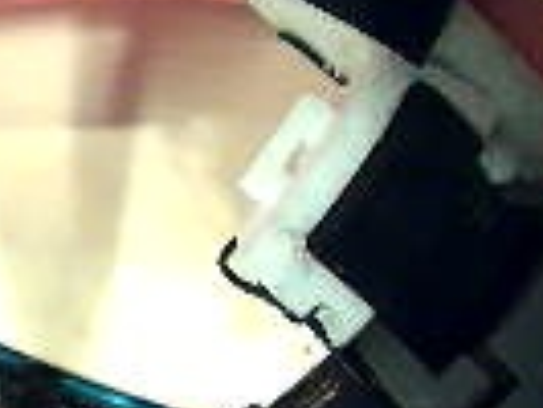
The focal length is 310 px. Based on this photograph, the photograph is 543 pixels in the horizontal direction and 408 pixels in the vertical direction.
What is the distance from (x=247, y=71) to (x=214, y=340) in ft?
0.478

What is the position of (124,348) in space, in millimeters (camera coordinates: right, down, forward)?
(-91, 96, 172)

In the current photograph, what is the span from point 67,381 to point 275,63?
1.146ft

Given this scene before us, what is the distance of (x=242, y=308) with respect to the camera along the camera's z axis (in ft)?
0.548

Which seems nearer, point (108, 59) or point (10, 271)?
point (108, 59)

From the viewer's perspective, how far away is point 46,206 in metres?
0.137

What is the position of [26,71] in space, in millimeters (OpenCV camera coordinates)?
(-111, -73, 115)

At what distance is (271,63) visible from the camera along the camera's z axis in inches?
5.15

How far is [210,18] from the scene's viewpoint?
122 millimetres

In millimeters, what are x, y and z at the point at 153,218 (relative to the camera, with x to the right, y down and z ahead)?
(-58, 6, 146)

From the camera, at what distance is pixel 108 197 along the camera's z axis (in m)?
0.140

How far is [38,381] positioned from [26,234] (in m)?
0.235

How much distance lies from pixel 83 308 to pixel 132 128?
0.386 ft

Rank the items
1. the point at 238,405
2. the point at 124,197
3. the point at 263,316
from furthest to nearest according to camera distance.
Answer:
1. the point at 238,405
2. the point at 263,316
3. the point at 124,197

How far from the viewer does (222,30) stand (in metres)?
0.124

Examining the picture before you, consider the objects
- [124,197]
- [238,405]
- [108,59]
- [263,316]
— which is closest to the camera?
[108,59]

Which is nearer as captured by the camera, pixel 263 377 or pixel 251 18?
pixel 251 18

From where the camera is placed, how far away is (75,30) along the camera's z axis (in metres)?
0.114

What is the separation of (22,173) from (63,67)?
0.207ft

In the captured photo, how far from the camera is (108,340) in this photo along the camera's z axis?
0.170 meters

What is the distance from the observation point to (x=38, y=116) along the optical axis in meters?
0.123

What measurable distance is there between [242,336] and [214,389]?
0.178 feet

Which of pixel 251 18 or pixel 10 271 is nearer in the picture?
pixel 251 18
